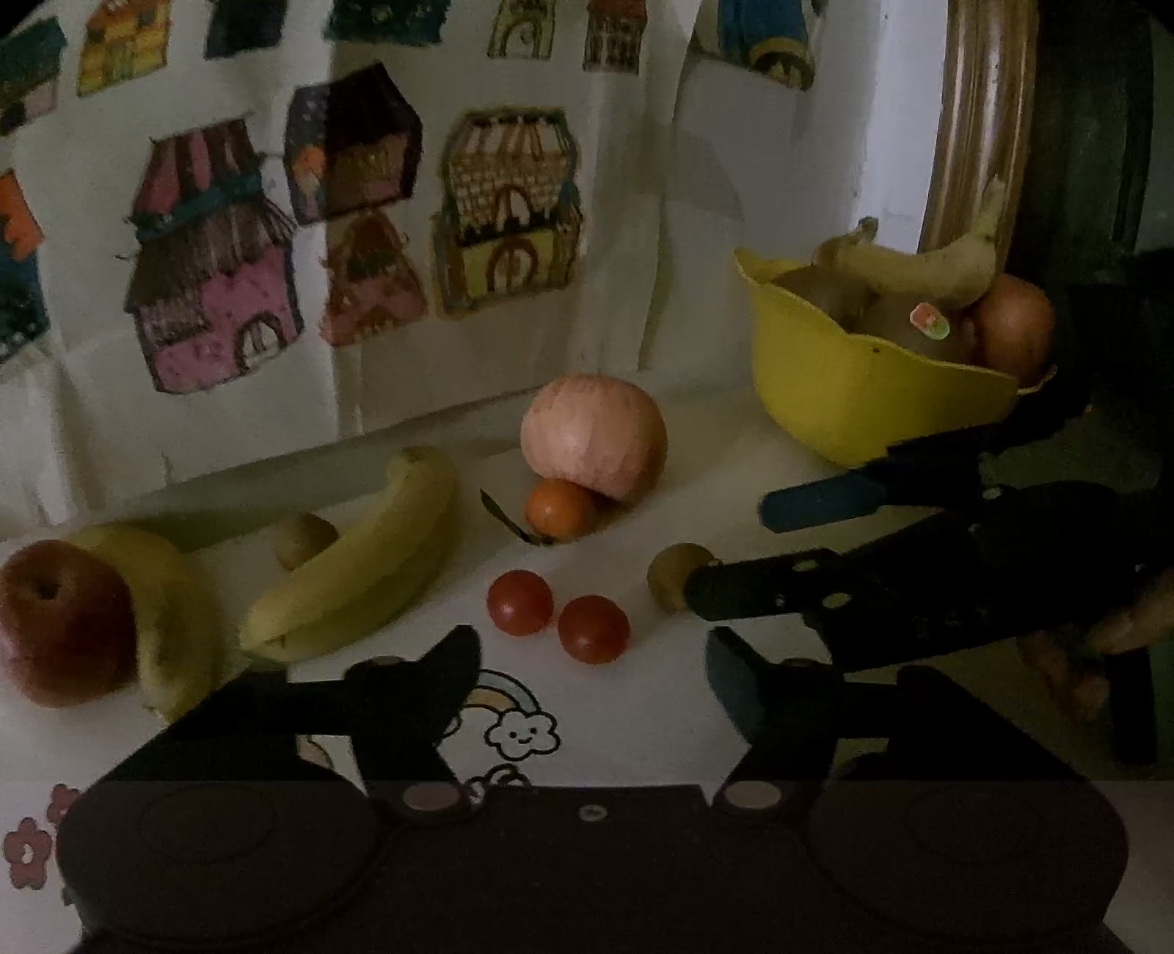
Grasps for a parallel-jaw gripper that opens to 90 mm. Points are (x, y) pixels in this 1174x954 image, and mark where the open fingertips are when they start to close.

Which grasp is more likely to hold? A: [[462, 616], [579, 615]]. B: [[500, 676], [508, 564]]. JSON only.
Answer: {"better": "B", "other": "blocked"}

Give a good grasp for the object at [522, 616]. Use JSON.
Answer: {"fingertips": [[488, 678], [547, 563]]}

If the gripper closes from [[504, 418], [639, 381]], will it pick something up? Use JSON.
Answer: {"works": false, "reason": "misses"}

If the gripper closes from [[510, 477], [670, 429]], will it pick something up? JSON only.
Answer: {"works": true}

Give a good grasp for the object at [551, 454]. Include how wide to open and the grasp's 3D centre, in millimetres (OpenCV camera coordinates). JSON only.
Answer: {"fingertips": [[497, 455], [684, 448]], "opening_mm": 89, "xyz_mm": [1, -25, 254]}

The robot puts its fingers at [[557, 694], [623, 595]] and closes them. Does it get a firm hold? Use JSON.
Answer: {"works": true}

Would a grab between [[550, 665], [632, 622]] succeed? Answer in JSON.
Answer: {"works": true}

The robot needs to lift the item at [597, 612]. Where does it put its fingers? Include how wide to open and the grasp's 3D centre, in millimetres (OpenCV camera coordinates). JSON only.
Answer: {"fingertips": [[588, 589], [593, 703]], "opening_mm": 53, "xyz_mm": [0, 50, 199]}

